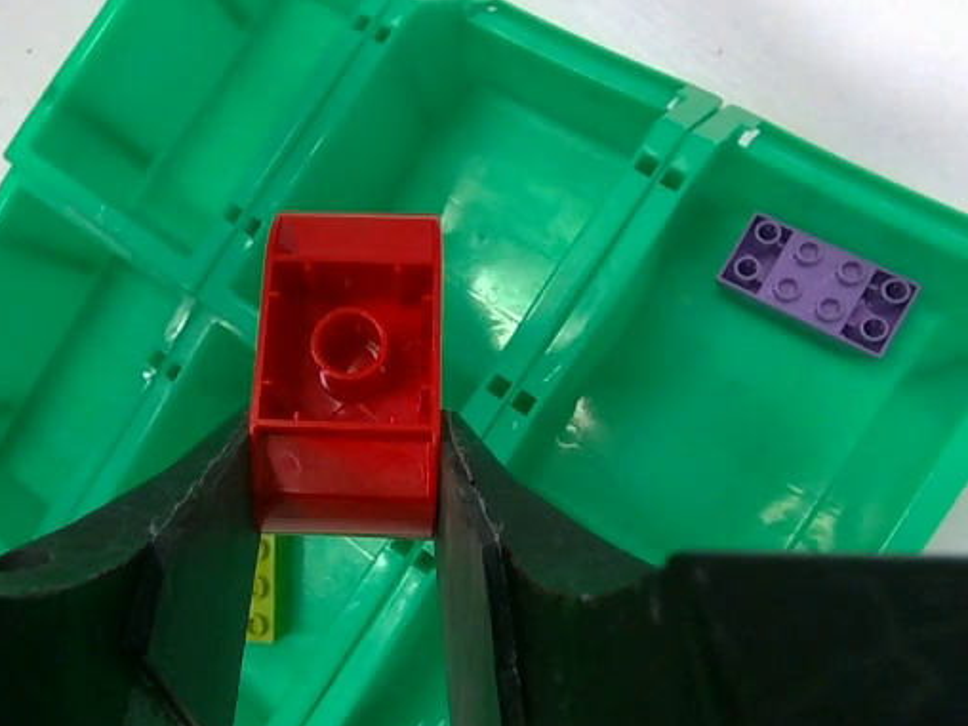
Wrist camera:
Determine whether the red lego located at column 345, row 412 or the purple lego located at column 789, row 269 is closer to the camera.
red lego
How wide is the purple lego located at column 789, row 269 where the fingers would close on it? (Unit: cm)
3.0
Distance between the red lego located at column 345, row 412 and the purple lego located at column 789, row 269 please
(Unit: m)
0.221
